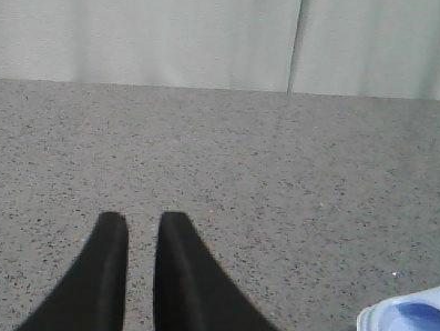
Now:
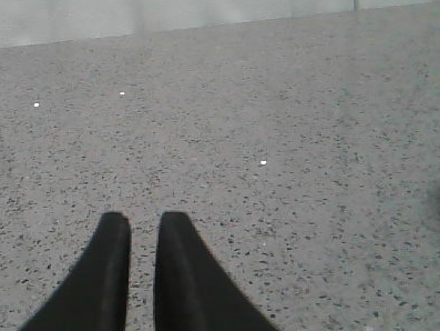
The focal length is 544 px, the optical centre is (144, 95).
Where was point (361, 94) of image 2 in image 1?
[281, 207]
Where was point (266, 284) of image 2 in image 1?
out of view
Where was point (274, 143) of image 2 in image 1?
hidden
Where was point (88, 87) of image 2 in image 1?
[16, 147]
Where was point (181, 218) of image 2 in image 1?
on the gripper
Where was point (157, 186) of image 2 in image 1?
hidden
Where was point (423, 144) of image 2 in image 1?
[329, 285]
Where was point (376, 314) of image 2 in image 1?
out of view
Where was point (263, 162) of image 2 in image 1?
hidden
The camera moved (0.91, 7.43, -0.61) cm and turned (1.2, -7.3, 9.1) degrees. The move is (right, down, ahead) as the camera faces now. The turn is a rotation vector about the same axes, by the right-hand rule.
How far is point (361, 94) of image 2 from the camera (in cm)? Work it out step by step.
Same point in image 1: (281, 207)
Lens distortion: small
Corrected for the turn = (281, 207) rotated by (-1.2, 7.3, -9.1) degrees = (376, 194)
Parallax in y = 194 - 94 = 100 px
Pixels from centre = 194 - 95 = 99 px
Depth = (focal length × move down - pixels from centre × move ahead) / parallax = (544 × 7.43 - 99 × (-0.61)) / 100 = (4041.92 - (-60.39)) / 100 = 4102.31 / 100 = 41.0 cm
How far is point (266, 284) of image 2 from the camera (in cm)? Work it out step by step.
Same point in image 1: out of view, so can't triangulate
Estimated depth ≈ 23.8 cm
